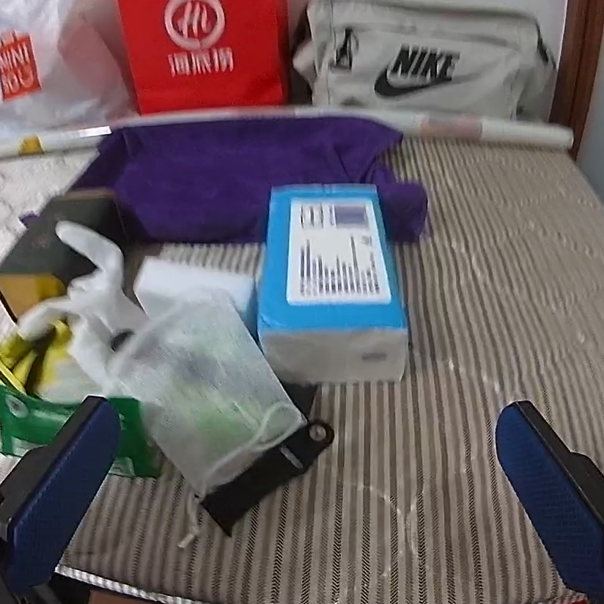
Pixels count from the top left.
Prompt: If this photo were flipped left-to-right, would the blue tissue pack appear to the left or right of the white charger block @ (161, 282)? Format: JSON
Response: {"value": "left"}

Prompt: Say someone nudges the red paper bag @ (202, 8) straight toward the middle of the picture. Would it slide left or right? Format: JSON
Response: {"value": "right"}

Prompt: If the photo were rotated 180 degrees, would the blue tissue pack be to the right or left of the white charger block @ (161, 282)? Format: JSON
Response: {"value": "left"}

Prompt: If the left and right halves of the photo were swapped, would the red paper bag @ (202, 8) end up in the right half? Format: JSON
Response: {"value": "yes"}

